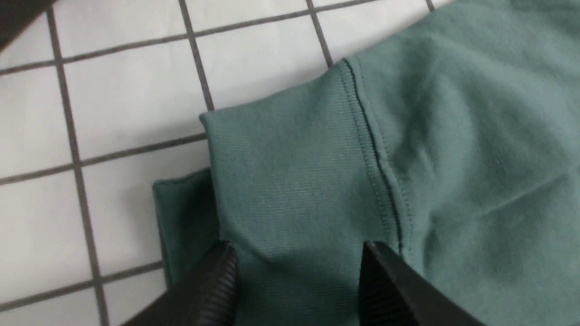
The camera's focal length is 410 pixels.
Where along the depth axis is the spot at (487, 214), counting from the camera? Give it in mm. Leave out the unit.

152

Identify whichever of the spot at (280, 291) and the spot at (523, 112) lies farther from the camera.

spot at (523, 112)

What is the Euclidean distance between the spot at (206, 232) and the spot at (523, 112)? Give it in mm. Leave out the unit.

126

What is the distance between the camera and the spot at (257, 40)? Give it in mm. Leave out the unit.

161

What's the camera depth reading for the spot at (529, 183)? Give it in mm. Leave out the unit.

151

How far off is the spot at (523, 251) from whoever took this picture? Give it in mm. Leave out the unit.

150

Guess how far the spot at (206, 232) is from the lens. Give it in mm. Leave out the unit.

136

